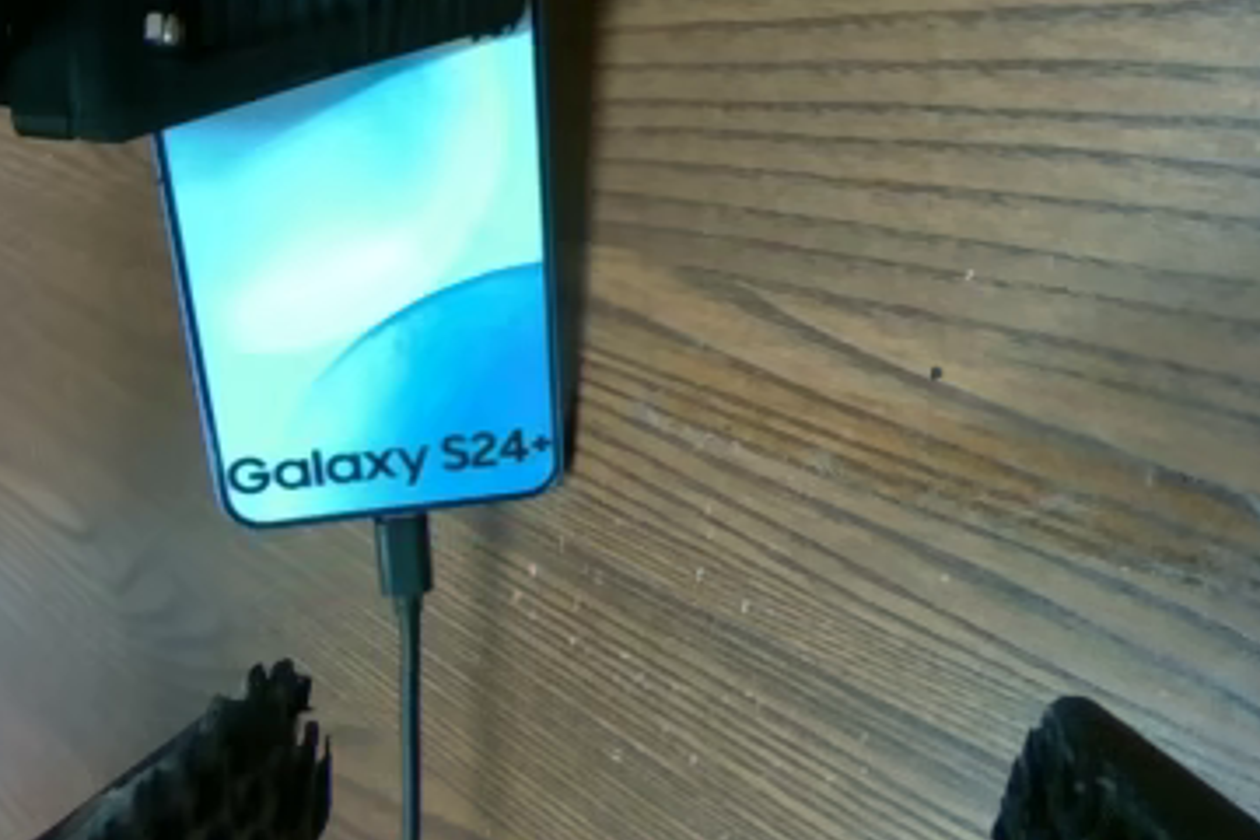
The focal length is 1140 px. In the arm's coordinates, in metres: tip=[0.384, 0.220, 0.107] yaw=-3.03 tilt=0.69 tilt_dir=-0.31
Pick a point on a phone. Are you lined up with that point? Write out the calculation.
Phone: pixel (358, 187)
Where the gripper would land if it went straight down: (1127, 453)
Error right in the picture ~ -0.141 m
Error up in the picture ~ 0.042 m
Picture right, in the arm's axes = (cos(yaw), sin(yaw)) = (cos(-3.03), sin(-3.03)) = (-0.994, -0.111)
Picture up, in the arm's axes = (-sin(yaw), cos(yaw)) = (0.111, -0.994)
Move = error right * picture right + error up * picture up = -0.141 * (-0.994, -0.111) + 0.042 * (0.111, -0.994) = (0.145, -0.026) m
New position = tip + move = (0.384, 0.220) + (0.145, -0.026) = (0.529, 0.194) m
Length of the move = sqrt(0.145**2 + (-0.026)**2) = 0.147 m
Lined up (within 0.02 m)? 0.147 >= 0.02, so no
